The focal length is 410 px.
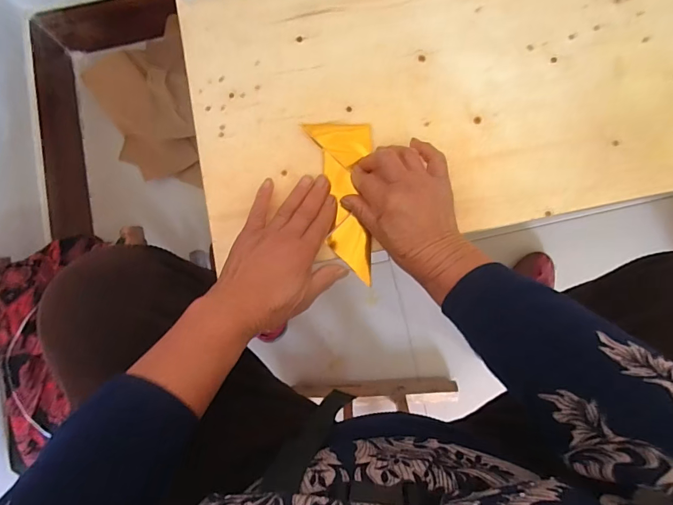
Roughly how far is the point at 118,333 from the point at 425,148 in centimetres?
33.5

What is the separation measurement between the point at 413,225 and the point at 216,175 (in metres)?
0.218

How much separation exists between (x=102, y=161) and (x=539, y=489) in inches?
37.92

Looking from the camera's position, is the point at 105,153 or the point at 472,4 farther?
the point at 105,153

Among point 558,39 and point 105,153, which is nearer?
point 558,39

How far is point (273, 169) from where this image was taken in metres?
0.432

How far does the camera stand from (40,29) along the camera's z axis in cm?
83.2

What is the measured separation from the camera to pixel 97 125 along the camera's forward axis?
0.883 meters

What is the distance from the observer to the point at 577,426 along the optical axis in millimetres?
262

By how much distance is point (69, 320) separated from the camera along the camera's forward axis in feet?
1.156

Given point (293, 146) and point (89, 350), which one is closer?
point (89, 350)

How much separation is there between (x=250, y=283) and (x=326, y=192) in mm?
128

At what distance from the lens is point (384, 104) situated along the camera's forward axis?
0.437 m

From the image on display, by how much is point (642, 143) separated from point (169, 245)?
77.5cm

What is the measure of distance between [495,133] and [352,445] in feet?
1.107

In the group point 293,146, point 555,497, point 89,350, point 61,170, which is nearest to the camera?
point 555,497

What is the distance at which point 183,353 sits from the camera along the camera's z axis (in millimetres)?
316

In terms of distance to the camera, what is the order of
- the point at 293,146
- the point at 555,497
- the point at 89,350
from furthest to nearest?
the point at 293,146 > the point at 89,350 > the point at 555,497

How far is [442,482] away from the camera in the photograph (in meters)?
0.271

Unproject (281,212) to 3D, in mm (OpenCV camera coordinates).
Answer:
(-53, -39, 398)

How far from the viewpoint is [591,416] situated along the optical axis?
0.834ft

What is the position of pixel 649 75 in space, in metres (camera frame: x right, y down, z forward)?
(0.335, -0.189, 0.434)

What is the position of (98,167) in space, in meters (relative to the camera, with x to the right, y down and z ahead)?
(-0.518, -0.185, 0.881)
